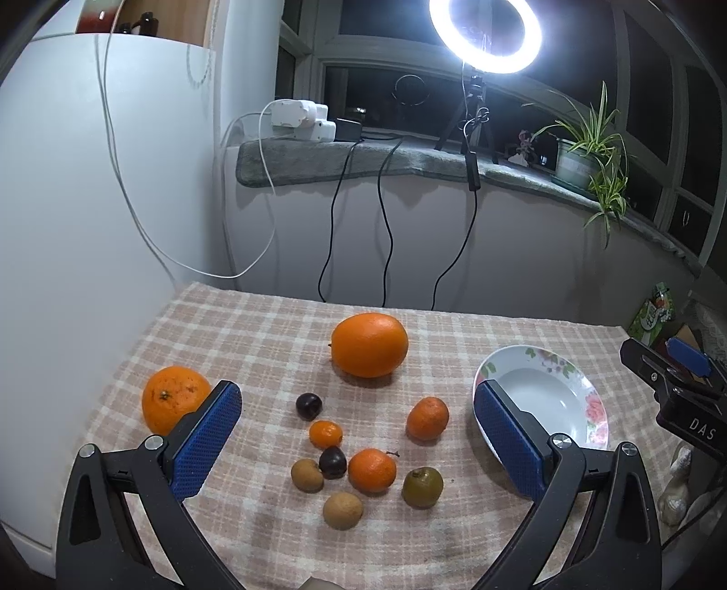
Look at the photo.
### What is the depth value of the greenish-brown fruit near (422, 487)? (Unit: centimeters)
Roughly 16.7cm from the viewpoint.

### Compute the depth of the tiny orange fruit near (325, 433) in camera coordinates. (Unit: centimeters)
21.0cm or so.

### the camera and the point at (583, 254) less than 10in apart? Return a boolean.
false

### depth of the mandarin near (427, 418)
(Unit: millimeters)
212mm.

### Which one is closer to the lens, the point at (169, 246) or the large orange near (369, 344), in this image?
It looks like the large orange near (369, 344) is nearer.

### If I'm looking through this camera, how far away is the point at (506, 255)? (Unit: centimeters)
The depth is 50.9cm.

